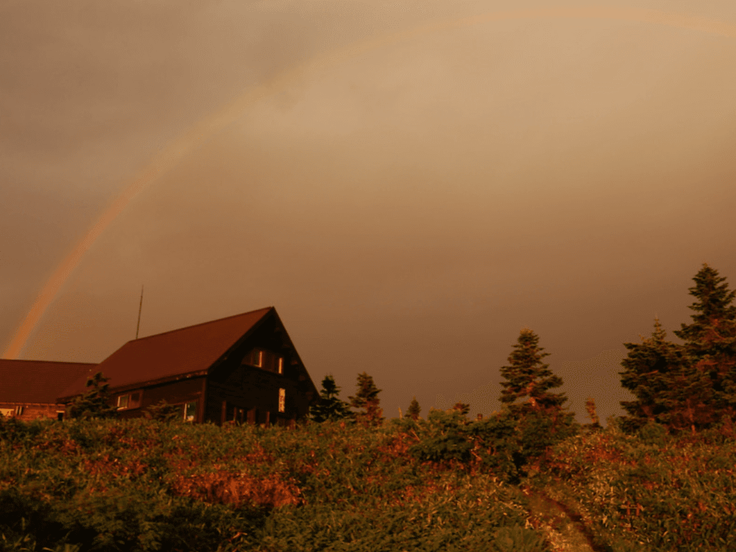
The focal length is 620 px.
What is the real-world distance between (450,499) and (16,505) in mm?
9335

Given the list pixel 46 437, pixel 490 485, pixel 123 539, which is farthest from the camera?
pixel 46 437

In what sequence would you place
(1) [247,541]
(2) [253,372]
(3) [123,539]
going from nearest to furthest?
(3) [123,539]
(1) [247,541]
(2) [253,372]

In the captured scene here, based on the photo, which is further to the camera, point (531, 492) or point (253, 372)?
point (253, 372)

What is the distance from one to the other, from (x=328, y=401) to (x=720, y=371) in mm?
30141

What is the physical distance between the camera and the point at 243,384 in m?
37.0

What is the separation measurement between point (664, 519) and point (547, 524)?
8.95 ft

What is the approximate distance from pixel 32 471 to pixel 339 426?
1333 cm

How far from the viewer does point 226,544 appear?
12.9 meters

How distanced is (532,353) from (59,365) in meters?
42.5

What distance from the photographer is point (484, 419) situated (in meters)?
19.7

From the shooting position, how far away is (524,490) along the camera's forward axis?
58.9ft

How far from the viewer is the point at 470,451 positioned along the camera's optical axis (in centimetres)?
1909

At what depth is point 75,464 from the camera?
56.7ft

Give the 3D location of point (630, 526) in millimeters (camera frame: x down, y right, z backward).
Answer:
(5774, 6049, -14001)

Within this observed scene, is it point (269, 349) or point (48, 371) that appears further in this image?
point (48, 371)

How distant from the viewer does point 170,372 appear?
117 ft

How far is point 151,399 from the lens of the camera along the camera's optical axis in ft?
121

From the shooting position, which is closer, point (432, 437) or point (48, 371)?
point (432, 437)

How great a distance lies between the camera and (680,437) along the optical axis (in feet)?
83.2

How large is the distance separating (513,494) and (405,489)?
300cm

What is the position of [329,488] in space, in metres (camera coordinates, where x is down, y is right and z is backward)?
(6.12, -1.11, -17.76)

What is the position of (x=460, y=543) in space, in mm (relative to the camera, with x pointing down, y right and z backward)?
(5570, 1936, -12768)
